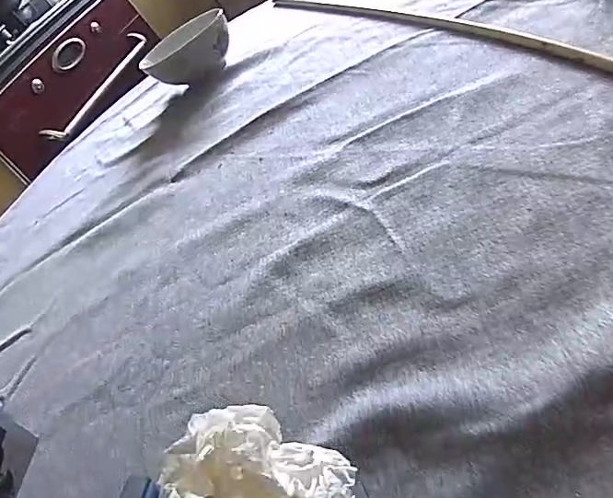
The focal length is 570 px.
less depth (the spot at pixel (429, 267) vs the spot at pixel (260, 184)): the spot at pixel (429, 267)
camera depth of the spot at pixel (28, 49): 38in
viewer distance to the spot at pixel (292, 175): 15in
the spot at pixel (241, 53) / the spot at pixel (260, 184) distance: 12in
Distance (the spot at pixel (28, 49), the spot at pixel (60, 413)): 36in
